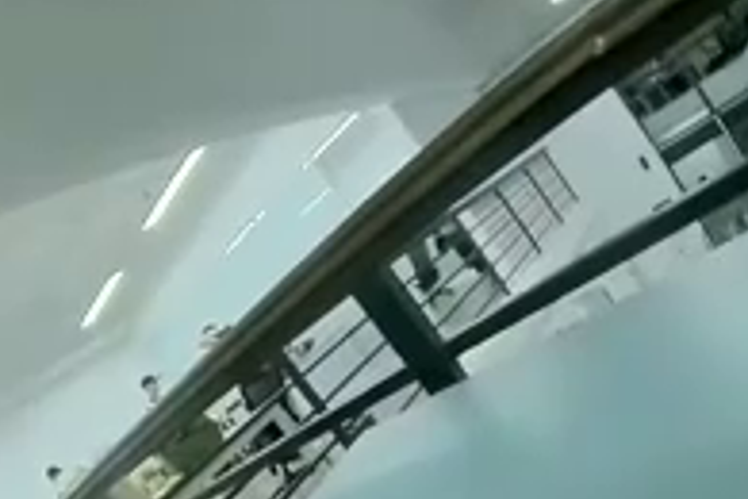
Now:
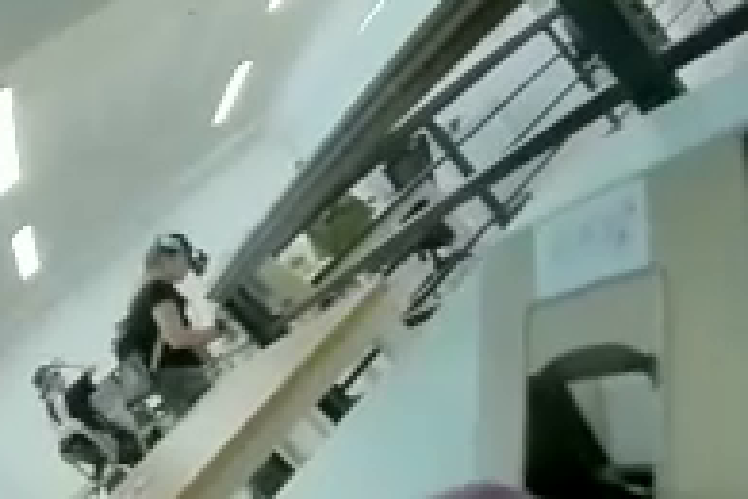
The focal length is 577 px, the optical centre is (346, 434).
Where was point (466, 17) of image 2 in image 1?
[288, 308]
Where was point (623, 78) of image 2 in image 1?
[413, 364]
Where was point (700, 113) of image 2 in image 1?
[456, 412]
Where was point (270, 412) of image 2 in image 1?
out of view
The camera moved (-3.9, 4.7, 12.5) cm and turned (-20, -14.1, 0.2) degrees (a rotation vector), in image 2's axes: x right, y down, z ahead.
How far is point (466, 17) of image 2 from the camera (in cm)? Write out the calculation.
Same point in image 1: (288, 308)
Lens distortion: too large to triangulate
Estimated depth ≈ 66.2 cm
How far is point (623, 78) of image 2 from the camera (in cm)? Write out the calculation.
Same point in image 1: (413, 364)
Lens distortion: too large to triangulate
Estimated depth ≈ 61.3 cm
